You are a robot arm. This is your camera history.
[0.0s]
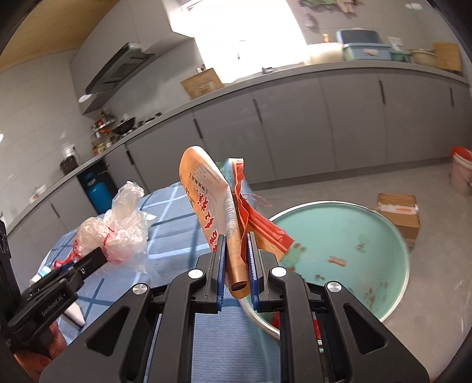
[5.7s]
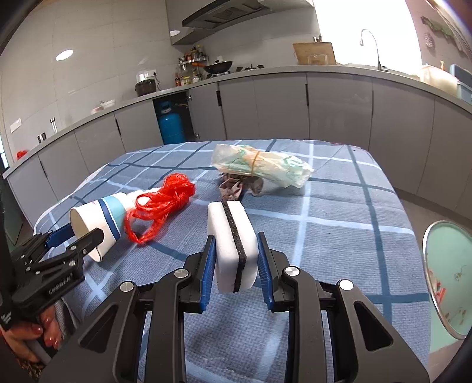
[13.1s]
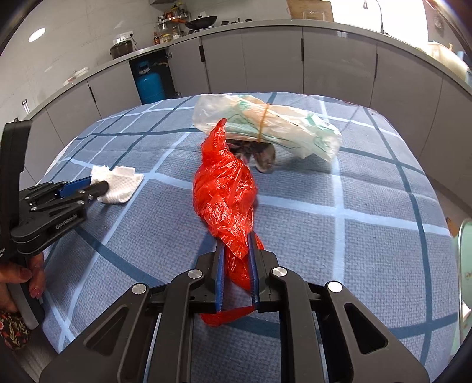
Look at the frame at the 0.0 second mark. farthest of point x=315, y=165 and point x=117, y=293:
Point x=315, y=165.
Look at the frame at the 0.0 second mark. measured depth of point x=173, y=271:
9.6 inches.
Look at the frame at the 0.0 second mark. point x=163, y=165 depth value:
57.8 inches.
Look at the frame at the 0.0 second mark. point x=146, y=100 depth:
69.2 inches.
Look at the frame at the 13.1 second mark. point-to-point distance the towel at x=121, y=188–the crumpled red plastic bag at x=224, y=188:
5.5 inches.
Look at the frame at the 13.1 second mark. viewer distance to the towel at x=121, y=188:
7.3 inches.
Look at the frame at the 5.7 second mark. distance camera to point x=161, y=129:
68.2 inches.
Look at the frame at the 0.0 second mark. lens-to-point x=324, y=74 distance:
30.9 inches.
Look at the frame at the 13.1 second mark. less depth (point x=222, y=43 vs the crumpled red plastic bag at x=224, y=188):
The crumpled red plastic bag at x=224, y=188.
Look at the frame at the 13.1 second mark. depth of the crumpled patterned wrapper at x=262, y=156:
7.1 inches.
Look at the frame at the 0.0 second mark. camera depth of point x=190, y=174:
7.5 inches.
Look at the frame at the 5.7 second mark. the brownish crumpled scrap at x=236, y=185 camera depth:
11.2 inches.
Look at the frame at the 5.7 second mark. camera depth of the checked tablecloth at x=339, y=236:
7.6 inches.
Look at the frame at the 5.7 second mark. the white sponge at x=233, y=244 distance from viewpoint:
4.2 inches.
